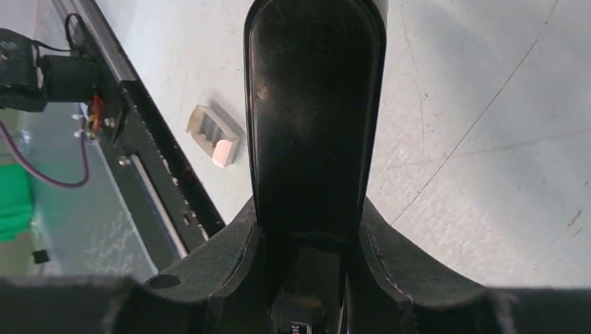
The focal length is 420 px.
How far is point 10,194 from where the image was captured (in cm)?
89.8

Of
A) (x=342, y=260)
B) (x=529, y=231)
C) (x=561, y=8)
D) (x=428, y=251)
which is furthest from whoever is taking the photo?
(x=428, y=251)

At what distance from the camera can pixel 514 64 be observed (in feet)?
0.683

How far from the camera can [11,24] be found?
2.572ft

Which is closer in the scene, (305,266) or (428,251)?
(305,266)

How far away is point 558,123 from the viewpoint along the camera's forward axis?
19.7 cm

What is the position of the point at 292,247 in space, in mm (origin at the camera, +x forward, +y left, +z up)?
(110, 1, -21)

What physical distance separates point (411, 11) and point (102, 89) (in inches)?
18.31

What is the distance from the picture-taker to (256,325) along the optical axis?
8.7 cm

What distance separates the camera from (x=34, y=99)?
0.515m

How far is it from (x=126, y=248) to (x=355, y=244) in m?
0.538

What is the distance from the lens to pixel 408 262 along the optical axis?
0.083 meters

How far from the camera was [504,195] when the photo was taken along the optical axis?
21.9cm

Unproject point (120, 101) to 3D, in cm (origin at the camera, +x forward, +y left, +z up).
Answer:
(53.9, 22.1, 8.3)

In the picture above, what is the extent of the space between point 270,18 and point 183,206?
40.7 cm

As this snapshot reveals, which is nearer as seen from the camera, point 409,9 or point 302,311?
point 302,311

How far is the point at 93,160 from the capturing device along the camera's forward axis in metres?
0.636

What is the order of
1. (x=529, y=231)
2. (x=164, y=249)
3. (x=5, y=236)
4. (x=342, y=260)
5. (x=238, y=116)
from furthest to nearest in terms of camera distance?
(x=5, y=236)
(x=164, y=249)
(x=238, y=116)
(x=529, y=231)
(x=342, y=260)

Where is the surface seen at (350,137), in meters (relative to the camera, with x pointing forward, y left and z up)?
(0.088, -0.012, 0.006)

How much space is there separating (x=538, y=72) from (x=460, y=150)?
57 millimetres

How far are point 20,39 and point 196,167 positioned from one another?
27.9 cm

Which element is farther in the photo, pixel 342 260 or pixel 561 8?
pixel 561 8

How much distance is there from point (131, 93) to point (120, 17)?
0.331ft
